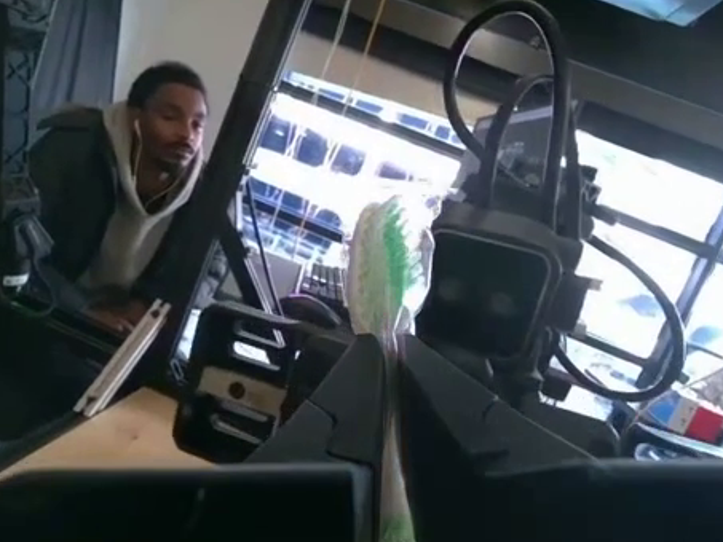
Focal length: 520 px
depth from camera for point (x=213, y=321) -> 18.8 centimetres
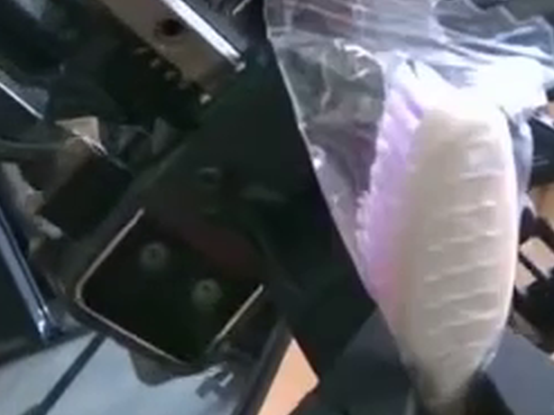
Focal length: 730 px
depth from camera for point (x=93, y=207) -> 19.6 centimetres
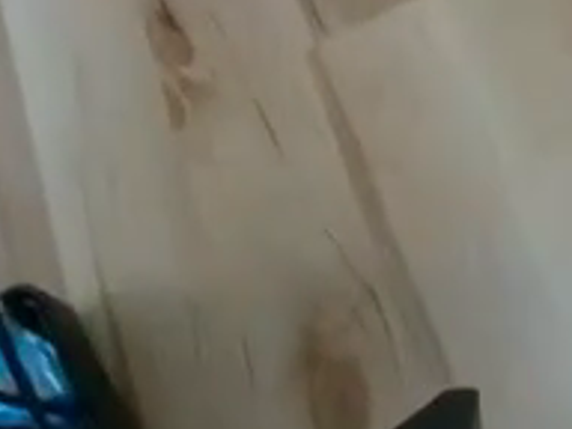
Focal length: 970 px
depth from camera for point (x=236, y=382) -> 26.4 centimetres
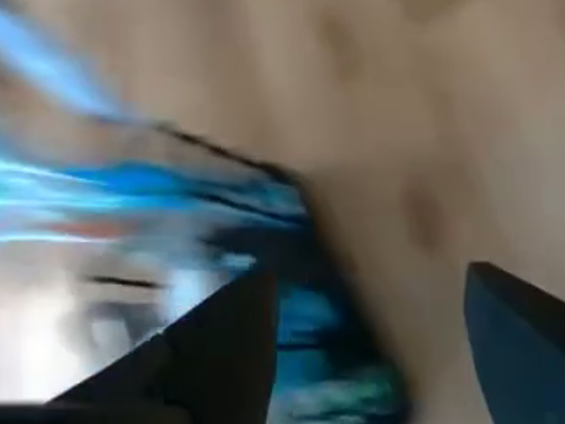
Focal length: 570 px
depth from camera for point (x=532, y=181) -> 25.7 centimetres
